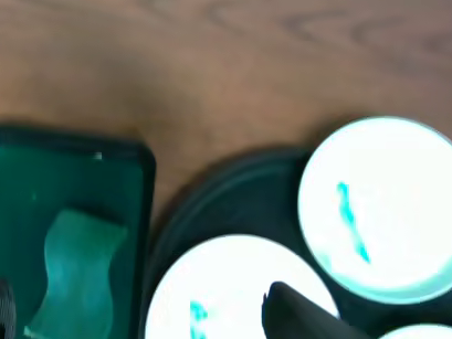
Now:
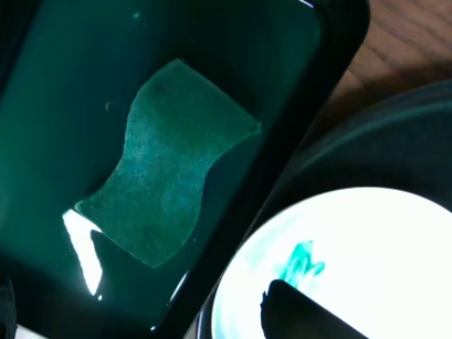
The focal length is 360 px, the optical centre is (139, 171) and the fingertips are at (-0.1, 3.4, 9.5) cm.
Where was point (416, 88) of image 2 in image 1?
[206, 182]
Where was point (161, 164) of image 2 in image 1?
[74, 278]
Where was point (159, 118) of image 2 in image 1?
[64, 248]
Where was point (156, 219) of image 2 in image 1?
[82, 316]
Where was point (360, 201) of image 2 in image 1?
[210, 253]
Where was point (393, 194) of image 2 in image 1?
[228, 241]
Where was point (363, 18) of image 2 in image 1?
[153, 162]
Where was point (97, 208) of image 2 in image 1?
[40, 324]
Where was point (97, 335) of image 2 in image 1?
out of view
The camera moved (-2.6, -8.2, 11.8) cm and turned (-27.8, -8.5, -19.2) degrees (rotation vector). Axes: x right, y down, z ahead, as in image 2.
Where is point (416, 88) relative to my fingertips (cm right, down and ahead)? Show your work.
Match in image 1: (206, 182)
Lens distortion: small
Corrected for the turn = (206, 182) rotated by (27.8, 8.5, 19.2) degrees = (296, 31)
Shift in x = 296 - 416 = -120 px
Pixels from centre = 296 - 139 = 157 px
Depth = (focal length * move right - pixels from centre * move ahead) / shift = (360 * (-2.6) - 157 * 11.8) / (-120) = (-936 - 1852.6) / (-120) = -2788.6 / (-120) = 23.2 cm
Right of the camera: about 18.1 cm
Down from the camera: about -5.4 cm
From the fingertips = (right, down, depth) - fingertips = (18.1, -5.4, 23.2) - (-0.1, 3.4, 9.5) = (18.2, -8.8, 13.7) cm
Between the fingers? no
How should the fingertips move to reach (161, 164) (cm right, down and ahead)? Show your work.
Match in image 1: (74, 278)
Lens distortion: small
Corrected for the turn = (74, 278) rotated by (27.8, 8.5, 19.2) degrees = (127, 84)
Shift in y = 84 - 164 = -80 px
Pixels from centre = 84 - 171 = -87 px
Depth = (focal length * move down - pixels from centre * move ahead) / shift = (360 * (-8.2) - (-87) * 11.8) / (-80) = (-2952 - (-1026.6)) / (-80) = -1925.4 / (-80) = 24.1 cm
Right of the camera = (x - centre x) * depth / focal length = (161 - 139) * 24.1 / 360 = 1.5 cm
Down from the camera = (y - centre y) * depth / focal length = (164 - 171) * 24.1 / 360 = -0.5 cm
From the fingertips = (right, down, depth) - fingertips = (1.5, -0.5, 24.1) - (-0.1, 3.4, 9.5) = (1.6, -3.9, 14.6) cm
Between the fingers? no
